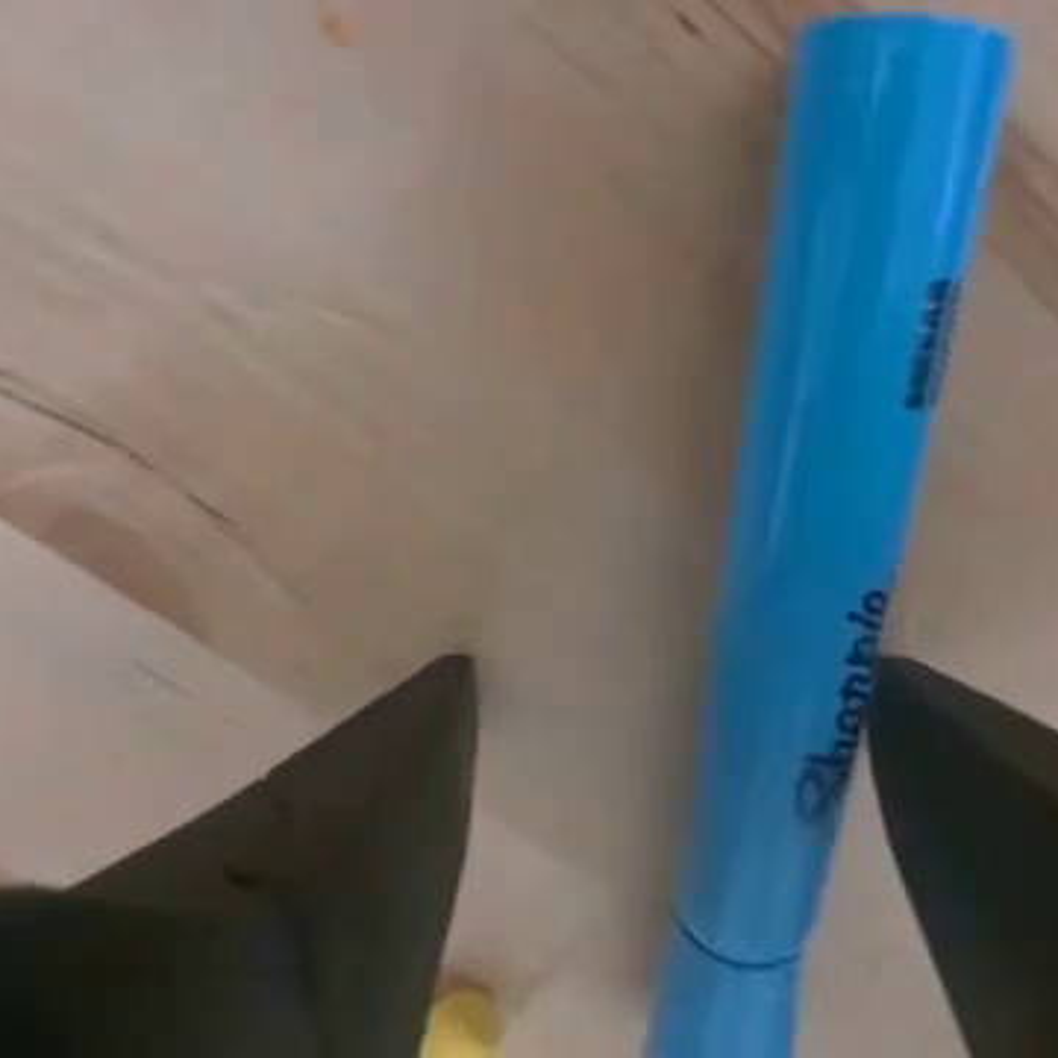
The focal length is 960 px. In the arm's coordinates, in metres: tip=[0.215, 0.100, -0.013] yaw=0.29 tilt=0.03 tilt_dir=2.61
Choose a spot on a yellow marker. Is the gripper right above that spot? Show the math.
Yellow marker: pixel (465, 1015)
Where the gripper would land: (682, 699)
Gap right in the image ≈ -0.026 m
Gap up in the image ≈ -0.044 m
Image right, in the arm's axes = (cos(yaw), sin(yaw)) = (cos(0.29), sin(0.29)) = (0.958, 0.286)
Image up, in the arm's axes = (-sin(yaw), cos(yaw)) = (-0.286, 0.958)
Move = gap right × image right + gap up × image up = -0.026 × (0.958, 0.286) + (-0.044) × (-0.286, 0.958) = (-0.012, -0.050) m
Target = tip + move = (0.215, 0.100) + (-0.012, -0.050) = (0.203, 0.050) m
Length of the move = √((-0.012)² + (-0.050)²) = 0.051 m
Lined up (within 0.02 m)? 0.051 ≥ 0.02, so no
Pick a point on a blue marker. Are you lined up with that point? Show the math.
Blue marker: pixel (903, 74)
Where the gripper would land: (682, 699)
Gap right in the image ≈ 0.015 m
Gap up in the image ≈ 0.063 m
Image right, in the arm's axes = (cos(yaw), sin(yaw)) = (cos(0.29), sin(0.29)) = (0.958, 0.286)
Image up, in the arm's axes = (-sin(yaw), cos(yaw)) = (-0.286, 0.958)
Move = gap right × image right + gap up × image up = 0.015 × (0.958, 0.286) + 0.063 × (-0.286, 0.958) = (-0.004, 0.065) m
Target = tip + move = (0.215, 0.100) + (-0.004, 0.065) = (0.211, 0.165) m
Length of the move = √((-0.004)² + 0.065²) = 0.065 m
Lined up (within 0.02 m)? 0.065 ≥ 0.02, so no
